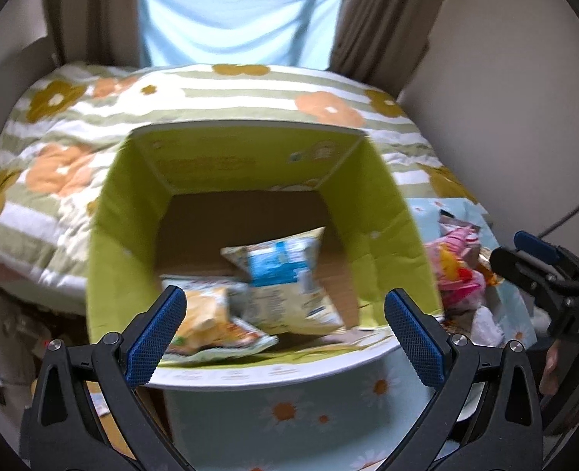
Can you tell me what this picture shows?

An open container holding a couple of plastic-wrapped items sits on a flower-patterned surface in a room, with black gripper fingers reaching in from the bottom and more packaged items off to the right.

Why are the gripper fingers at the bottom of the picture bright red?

They aren't red; the gripper fingers are black.

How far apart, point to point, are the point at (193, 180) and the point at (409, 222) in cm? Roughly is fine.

28 cm.

